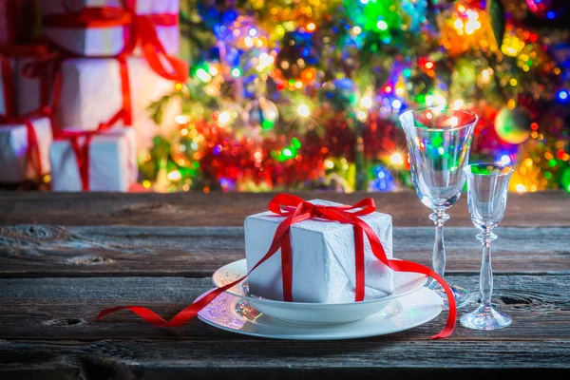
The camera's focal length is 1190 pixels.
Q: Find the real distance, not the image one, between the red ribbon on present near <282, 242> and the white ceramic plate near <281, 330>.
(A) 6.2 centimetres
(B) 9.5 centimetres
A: (B) 9.5 centimetres
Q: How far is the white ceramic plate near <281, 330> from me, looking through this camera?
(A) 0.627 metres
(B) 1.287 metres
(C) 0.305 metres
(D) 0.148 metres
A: (B) 1.287 metres
